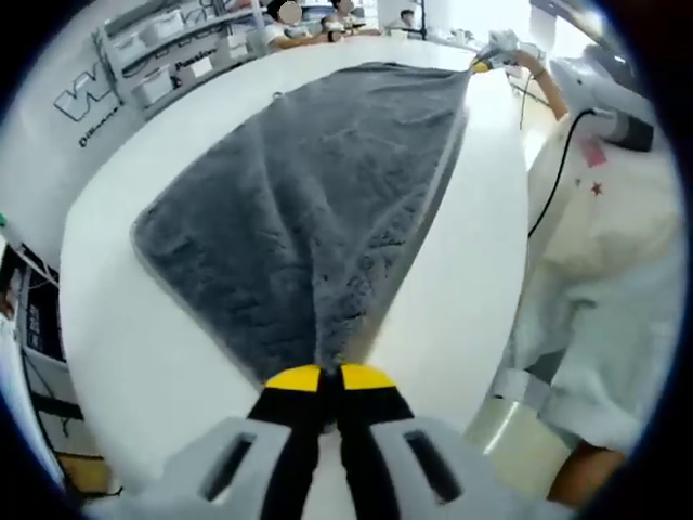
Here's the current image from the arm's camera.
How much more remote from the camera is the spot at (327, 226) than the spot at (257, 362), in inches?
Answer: Estimated 1.7 inches.
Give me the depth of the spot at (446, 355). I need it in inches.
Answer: I'd estimate 5.1 inches.
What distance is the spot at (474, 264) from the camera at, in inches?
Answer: It's 6.3 inches away.
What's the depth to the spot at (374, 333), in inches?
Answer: About 5.5 inches from the camera.
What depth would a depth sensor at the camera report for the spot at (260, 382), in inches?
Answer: That's 5.1 inches.
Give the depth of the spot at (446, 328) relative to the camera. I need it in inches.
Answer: It's about 5.5 inches away.
